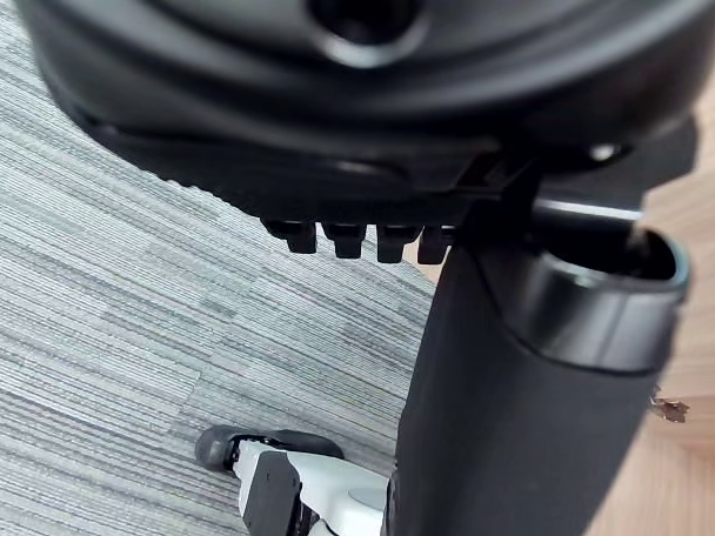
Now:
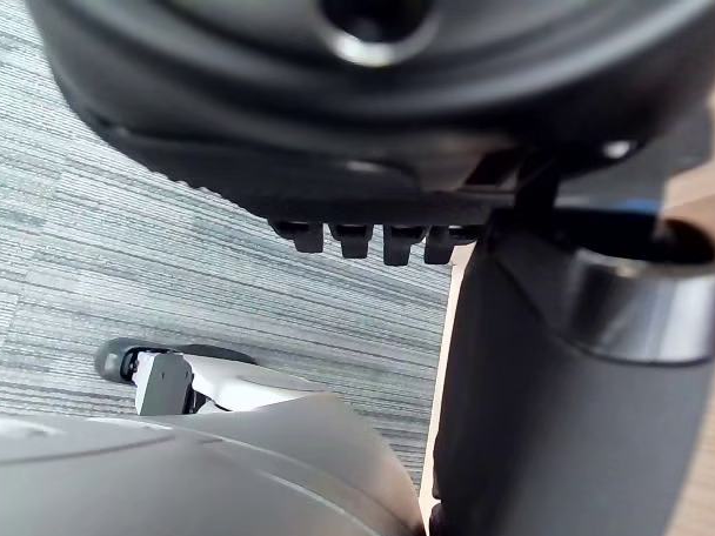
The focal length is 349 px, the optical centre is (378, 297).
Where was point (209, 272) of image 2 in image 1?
[349, 371]
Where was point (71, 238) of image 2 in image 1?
[252, 329]
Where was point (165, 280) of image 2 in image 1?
[314, 374]
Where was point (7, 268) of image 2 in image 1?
[198, 348]
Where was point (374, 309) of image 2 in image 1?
hidden
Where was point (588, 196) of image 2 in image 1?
moved
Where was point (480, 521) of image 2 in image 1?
on the gripper
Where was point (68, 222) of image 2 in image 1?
[253, 317]
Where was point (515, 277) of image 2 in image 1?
on the gripper
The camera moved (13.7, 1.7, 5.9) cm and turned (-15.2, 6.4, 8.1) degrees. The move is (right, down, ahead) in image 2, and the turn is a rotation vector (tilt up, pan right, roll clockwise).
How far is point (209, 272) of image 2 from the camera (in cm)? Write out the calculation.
Match in image 1: (349, 371)
Lens distortion: small
Corrected for the turn = (349, 371) rotated by (15.2, -6.4, -8.1) degrees = (314, 284)
Shift in x = 314 - 209 = 105 px
Pixels from centre = 314 - 378 = -64 px
Depth = (focal length * move right - pixels from centre * move ahead) / shift = (349 * 13.7 - (-64) * 5.9) / 105 = (4781.3 - (-377.6)) / 105 = 5158.9 / 105 = 49.1 cm
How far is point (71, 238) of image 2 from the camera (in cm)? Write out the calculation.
Match in image 1: (252, 329)
Lens distortion: small
Corrected for the turn = (252, 329) rotated by (15.2, -6.4, -8.1) degrees = (205, 257)
Shift in x = 205 - 71 = 134 px
Pixels from centre = 205 - 378 = -173 px
Depth = (focal length * move right - pixels from centre * move ahead) / shift = (349 * 13.7 - (-173) * 5.9) / 134 = (4781.3 - (-1020.7)) / 134 = 5802 / 134 = 43.3 cm
